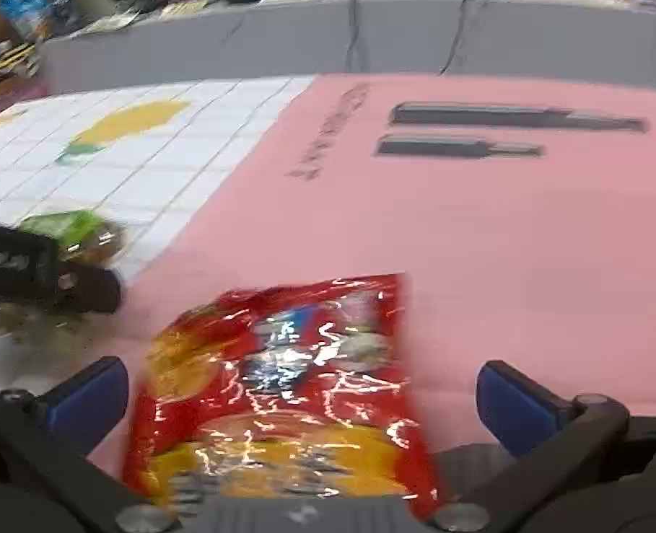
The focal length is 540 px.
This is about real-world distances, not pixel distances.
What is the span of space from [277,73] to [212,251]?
131.7 cm

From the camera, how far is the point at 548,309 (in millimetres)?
197

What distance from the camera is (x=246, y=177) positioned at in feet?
1.021

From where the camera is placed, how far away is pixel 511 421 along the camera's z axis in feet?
0.376

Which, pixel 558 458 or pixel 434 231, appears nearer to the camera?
pixel 558 458

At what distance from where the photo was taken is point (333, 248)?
245mm

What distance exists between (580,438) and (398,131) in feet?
0.928

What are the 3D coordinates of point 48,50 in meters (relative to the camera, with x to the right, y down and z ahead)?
(-0.967, -0.743, 1.599)

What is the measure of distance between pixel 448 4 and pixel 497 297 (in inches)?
48.50

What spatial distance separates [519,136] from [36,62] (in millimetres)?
1861

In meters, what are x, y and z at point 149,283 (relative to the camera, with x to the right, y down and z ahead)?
(-0.082, 0.008, 0.241)

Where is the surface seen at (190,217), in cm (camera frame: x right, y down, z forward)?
(-7.3, -2.6, 28.3)

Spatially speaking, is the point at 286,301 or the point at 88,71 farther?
the point at 88,71

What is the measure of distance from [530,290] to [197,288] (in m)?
0.140

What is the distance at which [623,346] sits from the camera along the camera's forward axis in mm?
175

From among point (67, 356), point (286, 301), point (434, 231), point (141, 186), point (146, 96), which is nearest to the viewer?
point (286, 301)

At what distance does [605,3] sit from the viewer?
3.666ft

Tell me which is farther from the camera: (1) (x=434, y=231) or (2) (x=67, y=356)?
(1) (x=434, y=231)

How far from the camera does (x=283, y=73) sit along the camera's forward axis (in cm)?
145.1

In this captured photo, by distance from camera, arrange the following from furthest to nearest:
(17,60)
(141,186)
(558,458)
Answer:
(17,60), (141,186), (558,458)

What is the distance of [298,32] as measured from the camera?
137.1 cm

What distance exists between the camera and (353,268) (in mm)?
231
